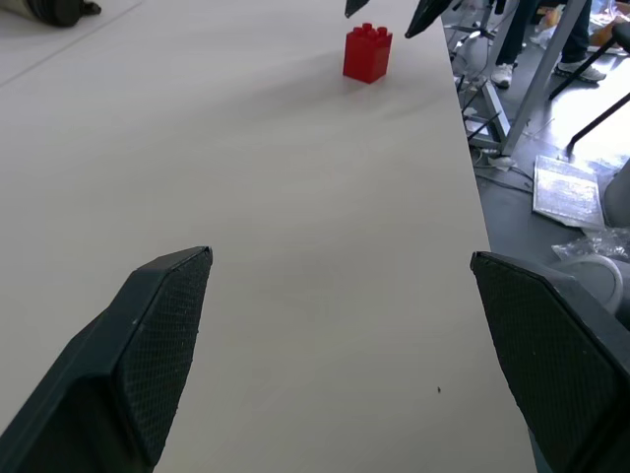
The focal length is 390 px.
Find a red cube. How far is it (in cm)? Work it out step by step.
Position in the image: (366, 54)
Opposite edges: (362, 82), (371, 24)
Size in the image = √((371 − 362)² + (82 − 24)²) = 59 px
True size ≈ 5.1 cm
Distance from the camera = focal length × true size ÷ size in the image = 390 × 5.1 ÷ 59 = 33.7 cm
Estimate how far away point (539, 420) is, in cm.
7.2
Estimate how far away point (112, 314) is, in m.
0.06
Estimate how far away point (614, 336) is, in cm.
6.1
